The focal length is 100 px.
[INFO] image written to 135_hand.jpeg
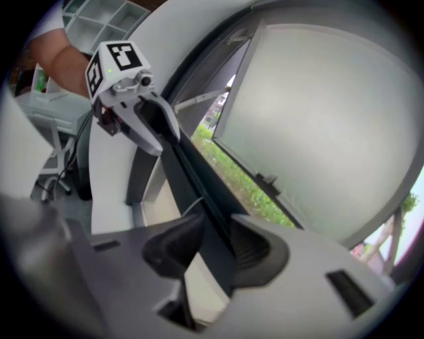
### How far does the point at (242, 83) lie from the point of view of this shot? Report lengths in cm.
41

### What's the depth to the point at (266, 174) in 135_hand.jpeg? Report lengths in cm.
39

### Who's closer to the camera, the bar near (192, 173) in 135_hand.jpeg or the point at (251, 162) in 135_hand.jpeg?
bar near (192, 173) in 135_hand.jpeg

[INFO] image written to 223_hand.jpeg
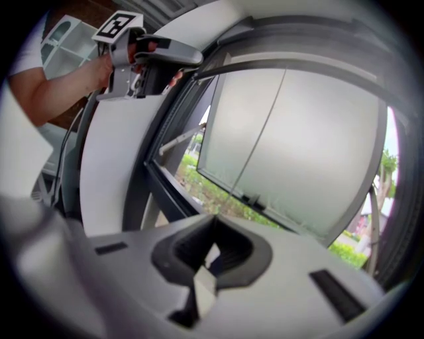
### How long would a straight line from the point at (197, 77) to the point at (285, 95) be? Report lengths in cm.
39

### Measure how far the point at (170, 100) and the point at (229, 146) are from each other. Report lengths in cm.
37

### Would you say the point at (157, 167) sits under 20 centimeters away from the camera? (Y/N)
N

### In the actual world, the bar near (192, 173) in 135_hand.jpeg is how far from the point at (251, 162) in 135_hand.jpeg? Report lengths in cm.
34

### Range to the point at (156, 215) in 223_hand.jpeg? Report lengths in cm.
61

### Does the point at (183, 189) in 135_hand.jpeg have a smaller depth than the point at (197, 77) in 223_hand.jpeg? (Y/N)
Y

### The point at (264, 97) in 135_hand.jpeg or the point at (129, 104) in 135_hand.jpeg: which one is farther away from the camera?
point at (264, 97) in 135_hand.jpeg

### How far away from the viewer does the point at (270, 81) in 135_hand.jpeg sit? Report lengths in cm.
31

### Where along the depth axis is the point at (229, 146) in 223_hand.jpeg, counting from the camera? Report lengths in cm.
52

